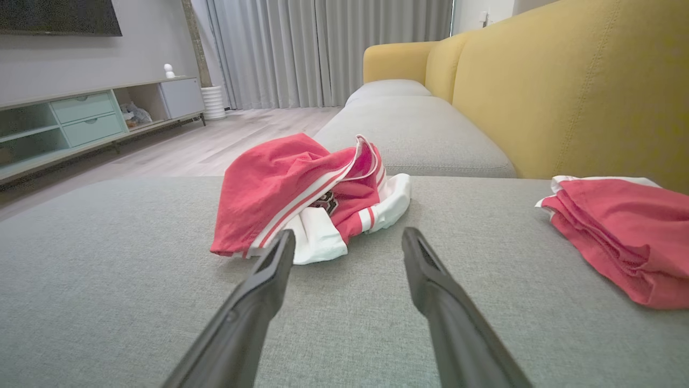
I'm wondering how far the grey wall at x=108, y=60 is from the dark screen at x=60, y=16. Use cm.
Roughly 43.2 centimetres.

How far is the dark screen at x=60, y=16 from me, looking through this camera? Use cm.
Somewhere near 162.9 centimetres.

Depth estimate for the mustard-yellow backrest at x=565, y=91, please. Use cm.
Roughly 48.1 centimetres from the viewpoint.

